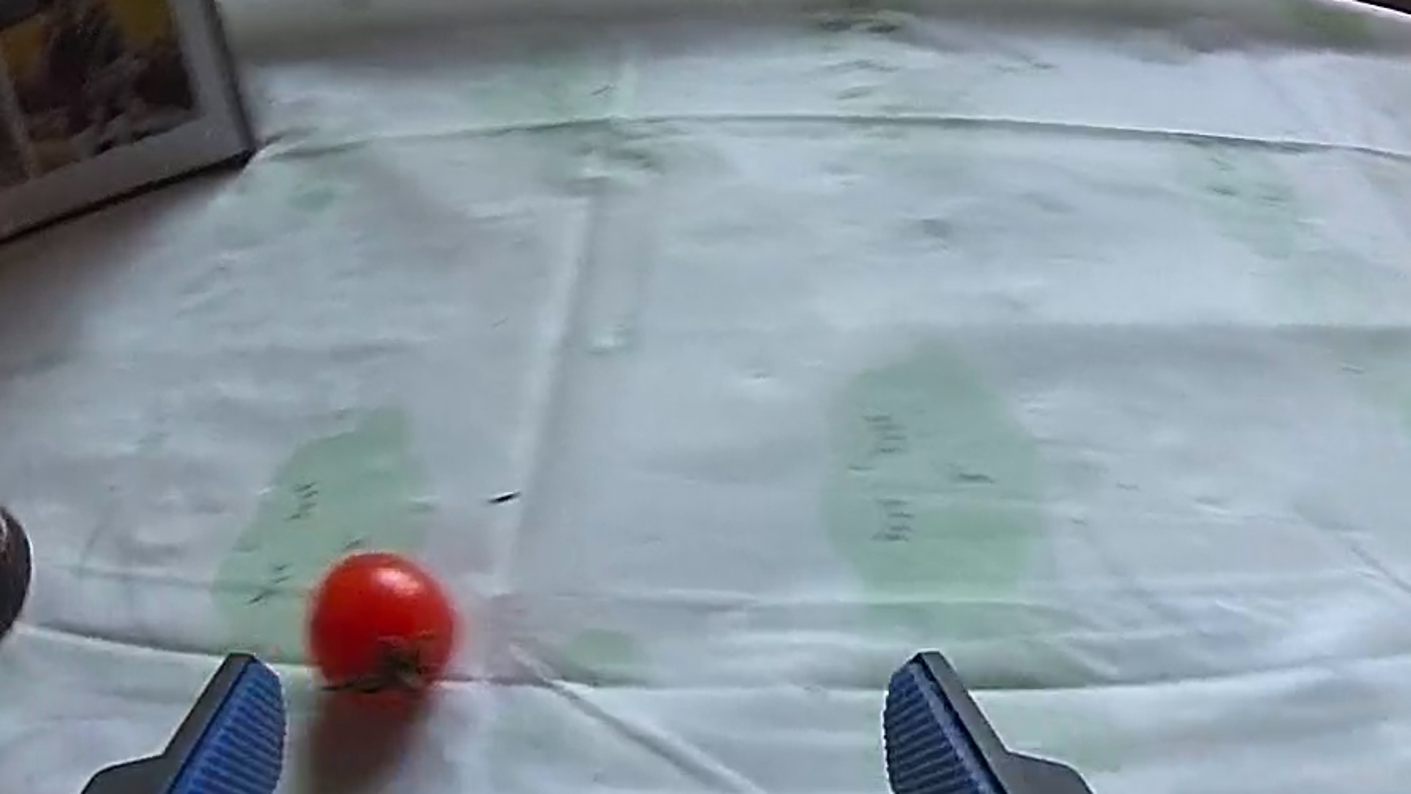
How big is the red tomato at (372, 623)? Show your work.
Real size ≈ 2.5 cm
Endpoints: (308, 623), (456, 623)
Size in pixels = 456 − 308 = 148 px
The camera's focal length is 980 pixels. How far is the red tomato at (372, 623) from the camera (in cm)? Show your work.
Depth = focal length × real size / size in pixels = 980 × 2.5 / 148 = 16.6 cm
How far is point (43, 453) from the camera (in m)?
0.227
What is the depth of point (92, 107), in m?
0.298
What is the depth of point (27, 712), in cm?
17.2
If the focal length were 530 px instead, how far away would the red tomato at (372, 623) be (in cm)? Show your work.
Depth = focal length × real size / size in pixels = 530 × 2.5 / 148 = 9.0 cm
